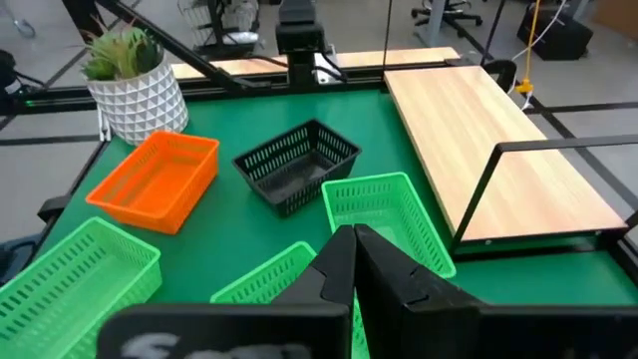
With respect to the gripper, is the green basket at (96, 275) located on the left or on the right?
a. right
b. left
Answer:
b
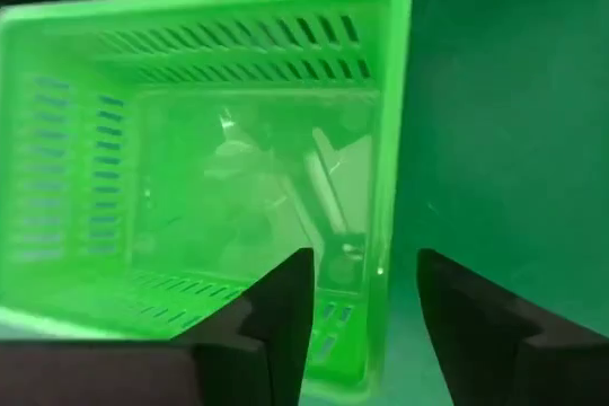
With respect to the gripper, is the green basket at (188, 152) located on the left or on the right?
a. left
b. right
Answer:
a
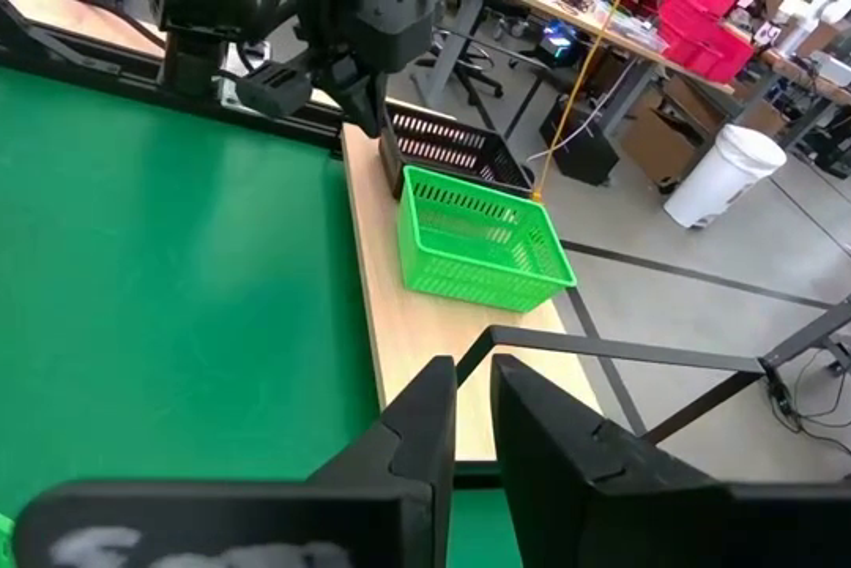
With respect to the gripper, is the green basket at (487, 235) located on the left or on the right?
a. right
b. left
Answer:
a
